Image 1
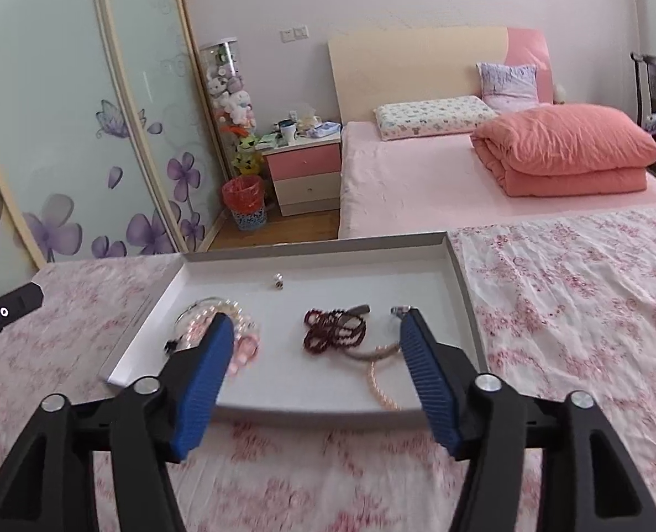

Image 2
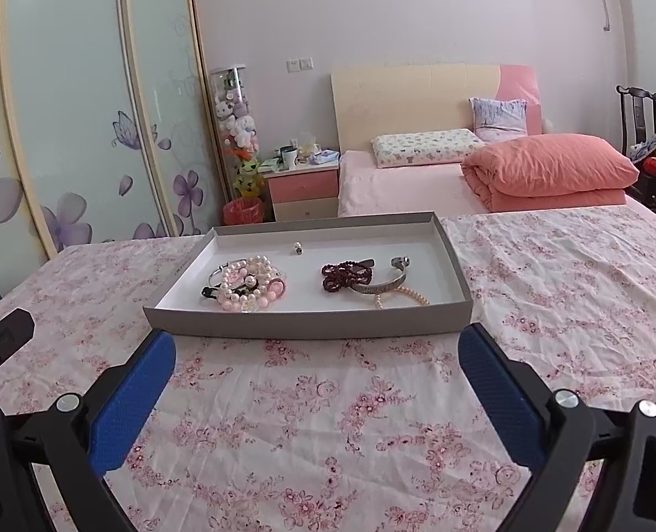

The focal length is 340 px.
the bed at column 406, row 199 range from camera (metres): 1.42
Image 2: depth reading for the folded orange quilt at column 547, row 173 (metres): 1.02
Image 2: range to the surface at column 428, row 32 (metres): 1.84
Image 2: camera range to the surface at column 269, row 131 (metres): 2.26
